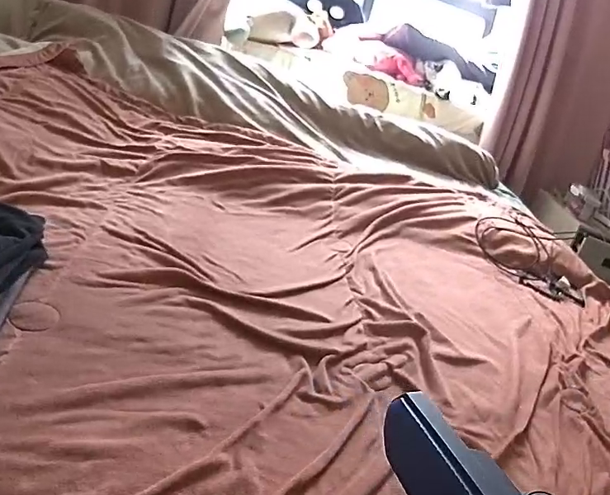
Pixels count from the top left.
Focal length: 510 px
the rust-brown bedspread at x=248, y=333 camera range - 0.584 m
